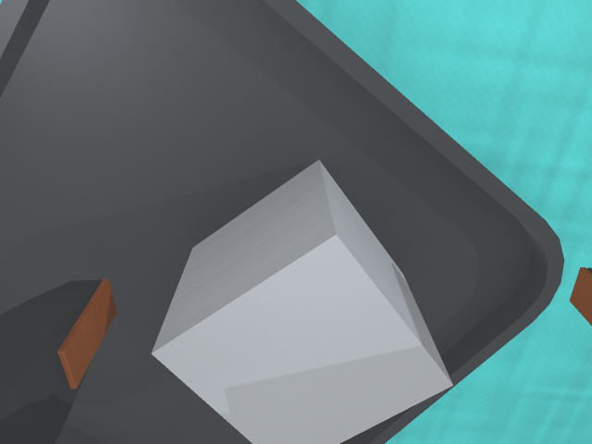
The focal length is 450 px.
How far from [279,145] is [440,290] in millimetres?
63

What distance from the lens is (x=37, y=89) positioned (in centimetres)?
10.3

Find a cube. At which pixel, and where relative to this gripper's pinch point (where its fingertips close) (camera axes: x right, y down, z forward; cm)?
(300,321), offset (-0.9, 0.3, -1.5)

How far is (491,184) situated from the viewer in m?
0.106

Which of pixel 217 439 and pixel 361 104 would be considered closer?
pixel 361 104

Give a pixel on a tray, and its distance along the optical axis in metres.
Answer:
(205, 144), 0.109 metres

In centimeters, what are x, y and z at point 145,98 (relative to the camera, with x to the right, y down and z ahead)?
(-3.5, -2.9, 10.4)

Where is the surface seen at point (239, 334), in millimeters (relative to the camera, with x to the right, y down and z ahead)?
(-10, 21, 82)

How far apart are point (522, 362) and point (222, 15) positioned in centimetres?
13.5

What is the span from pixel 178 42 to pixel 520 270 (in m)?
0.108

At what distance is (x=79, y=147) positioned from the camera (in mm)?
109

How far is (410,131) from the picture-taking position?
10.9 cm

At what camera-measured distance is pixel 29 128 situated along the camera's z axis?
4.20 inches

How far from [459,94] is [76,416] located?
0.151 meters

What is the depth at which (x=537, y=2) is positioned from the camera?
3.95 inches

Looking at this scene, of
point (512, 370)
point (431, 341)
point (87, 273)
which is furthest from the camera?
point (512, 370)

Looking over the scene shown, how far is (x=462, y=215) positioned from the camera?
0.119m

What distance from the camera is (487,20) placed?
10.2cm

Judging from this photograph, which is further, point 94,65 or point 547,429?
point 547,429
